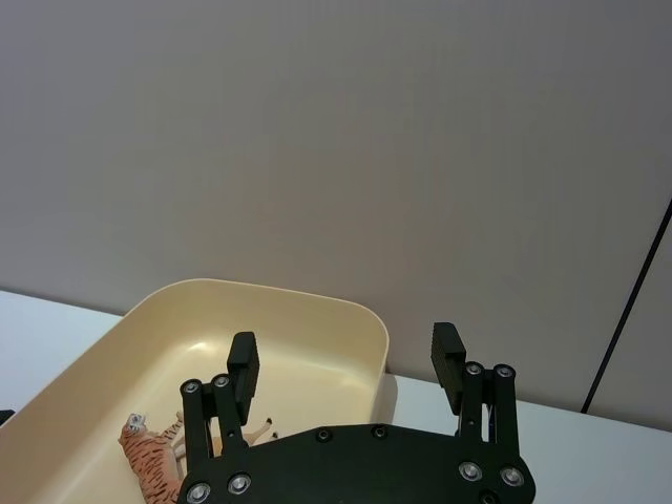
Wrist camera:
Q1. Please tell me the depth of the spot at pixel column 29, row 311 as seen from the camera. [meters]
A1. 0.530

Q2. Depth estimate for the spot at pixel column 289, row 449, please. [meters]
A2. 0.110

Q3. Does the spot at pixel column 319, row 93 lie beyond 0.5 metres of the camera?
A3. No.

Q4. Depth reading at the spot at pixel column 99, row 340? [meters]
A4. 0.353

Q5. How far is the spot at pixel column 298, row 221 from me, looking through this camera? [meters]
A5. 0.343

Q6. Please tell me the depth of the spot at pixel column 594, row 370 as seen from the camera. [meters]
A6. 0.331

Q7. Can you measure the spot at pixel column 29, row 311 to the spot at pixel column 594, row 370? [meters]
A7. 0.637

